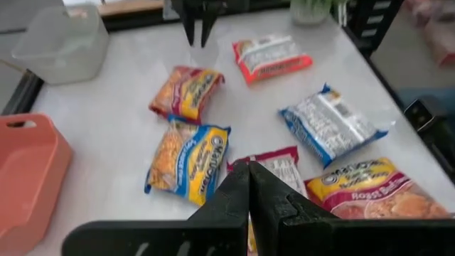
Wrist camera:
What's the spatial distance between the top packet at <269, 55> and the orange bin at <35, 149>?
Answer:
47.1 cm
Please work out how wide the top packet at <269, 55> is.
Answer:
12.9 cm
